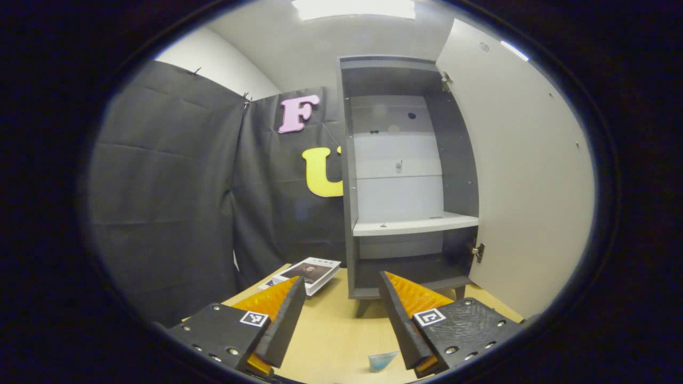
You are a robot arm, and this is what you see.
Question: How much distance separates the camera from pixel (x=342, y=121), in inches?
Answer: 15.7 in

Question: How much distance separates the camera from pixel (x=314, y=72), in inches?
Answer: 73.4 in

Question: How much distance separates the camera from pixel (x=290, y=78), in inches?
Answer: 76.6 in

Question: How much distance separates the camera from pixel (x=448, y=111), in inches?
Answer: 18.0 in

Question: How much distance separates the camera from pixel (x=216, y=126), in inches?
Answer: 32.0 in

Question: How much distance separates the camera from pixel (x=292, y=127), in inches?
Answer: 39.8 in

